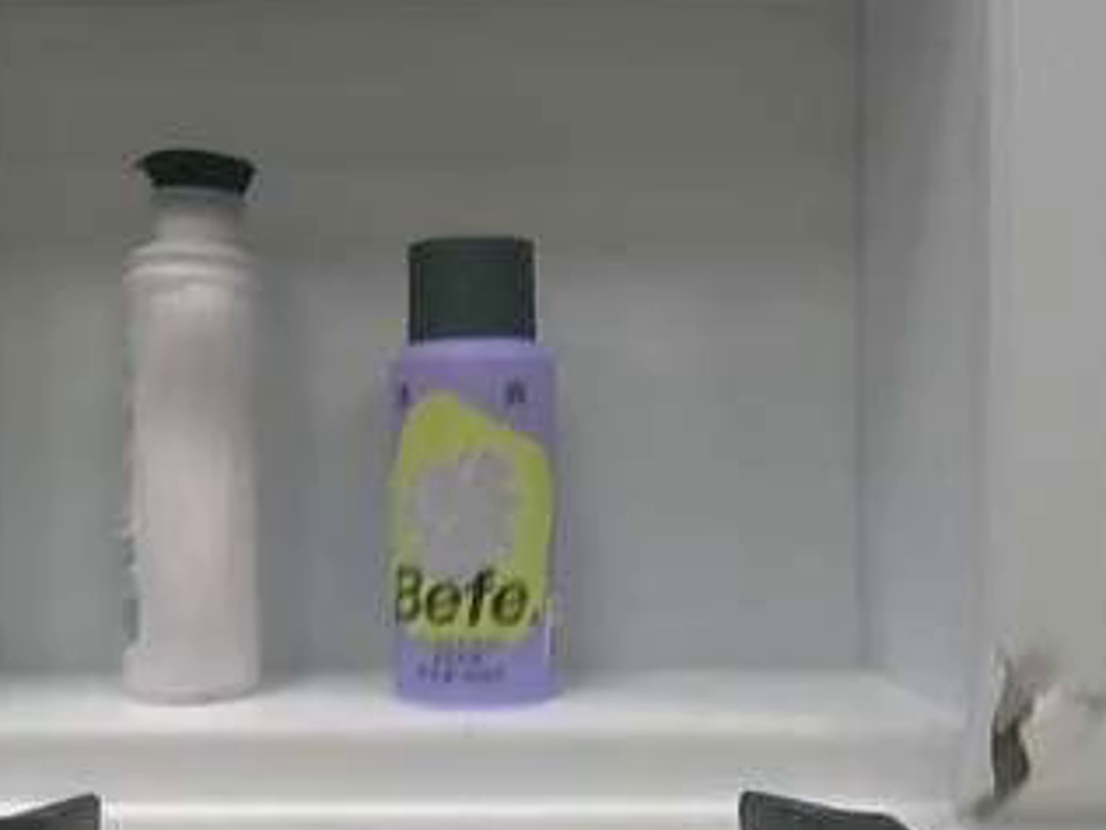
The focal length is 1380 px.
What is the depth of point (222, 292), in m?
0.367
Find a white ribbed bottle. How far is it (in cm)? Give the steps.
Position in the image: (194, 523)
Edge pixels: (127, 427), (250, 427)
Size in the image = 250 − 127 = 123 px
Physical size ≈ 3.3 cm
Distance from the camera = focal length × physical size ÷ size in the image = 1380 × 3.3 ÷ 123 = 37.0 cm
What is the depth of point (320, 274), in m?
0.422
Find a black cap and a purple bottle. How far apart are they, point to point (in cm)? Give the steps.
Black cap: pixel (467, 278), depth ≈ 35.7 cm
Purple bottle: pixel (474, 379), depth ≈ 35.3 cm
Gap across the image ≈ 2.7 cm
Depth gap = 35.7 − 35.3 = 0.4 cm
Straight-line distance = √(gap across the image² + depth gap²) = √(2.7² + 0.4²) = 2.7 cm
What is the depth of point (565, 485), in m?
0.420
